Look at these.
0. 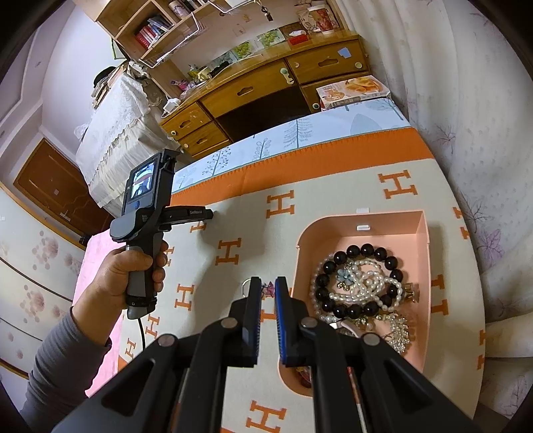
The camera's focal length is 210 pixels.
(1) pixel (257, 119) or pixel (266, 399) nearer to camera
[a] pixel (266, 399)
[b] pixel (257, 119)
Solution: [a] pixel (266, 399)
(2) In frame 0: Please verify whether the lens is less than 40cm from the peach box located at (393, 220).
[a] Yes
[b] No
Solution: [a] Yes
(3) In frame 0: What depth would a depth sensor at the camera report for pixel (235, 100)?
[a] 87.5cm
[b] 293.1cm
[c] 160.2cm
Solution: [a] 87.5cm
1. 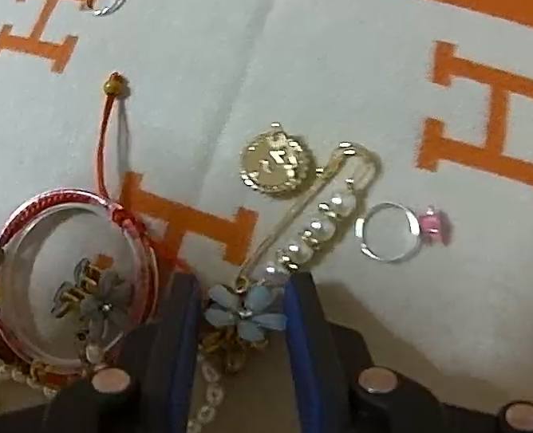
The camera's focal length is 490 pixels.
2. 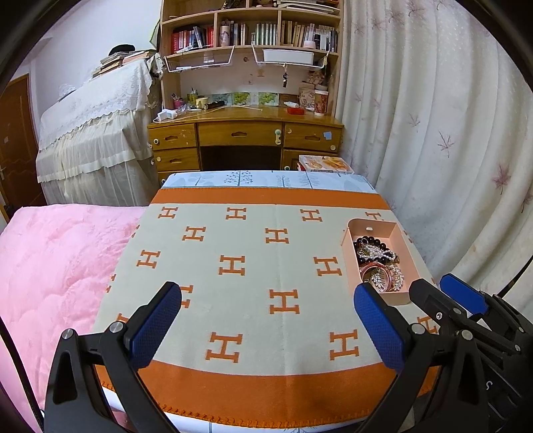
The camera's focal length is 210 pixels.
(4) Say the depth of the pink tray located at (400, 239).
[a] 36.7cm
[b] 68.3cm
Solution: [a] 36.7cm
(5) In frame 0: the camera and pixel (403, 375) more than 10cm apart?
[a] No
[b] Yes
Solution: [a] No
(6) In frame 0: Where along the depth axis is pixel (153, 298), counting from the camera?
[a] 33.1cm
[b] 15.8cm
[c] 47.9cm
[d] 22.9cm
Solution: [d] 22.9cm
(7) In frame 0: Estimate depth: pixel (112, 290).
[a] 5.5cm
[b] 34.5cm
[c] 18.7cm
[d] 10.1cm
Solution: [c] 18.7cm
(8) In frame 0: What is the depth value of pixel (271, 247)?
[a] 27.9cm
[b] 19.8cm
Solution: [a] 27.9cm
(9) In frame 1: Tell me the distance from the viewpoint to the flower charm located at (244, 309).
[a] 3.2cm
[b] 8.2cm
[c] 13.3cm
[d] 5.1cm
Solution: [c] 13.3cm
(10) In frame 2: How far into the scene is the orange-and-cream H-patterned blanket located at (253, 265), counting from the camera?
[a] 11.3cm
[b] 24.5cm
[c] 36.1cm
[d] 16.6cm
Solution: [c] 36.1cm
